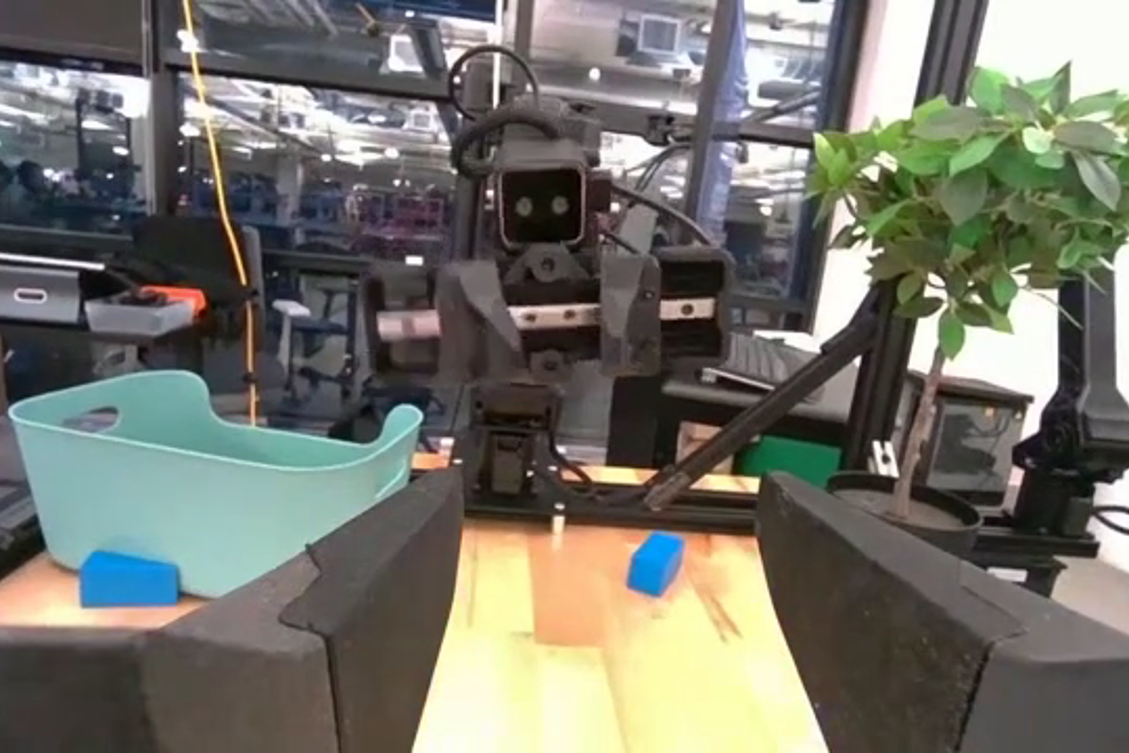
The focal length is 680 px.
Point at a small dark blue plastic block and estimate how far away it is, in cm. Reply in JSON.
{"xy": [122, 582], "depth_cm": 45.6}
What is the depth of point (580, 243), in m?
0.356
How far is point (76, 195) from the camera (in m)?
3.100
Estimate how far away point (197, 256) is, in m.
2.316
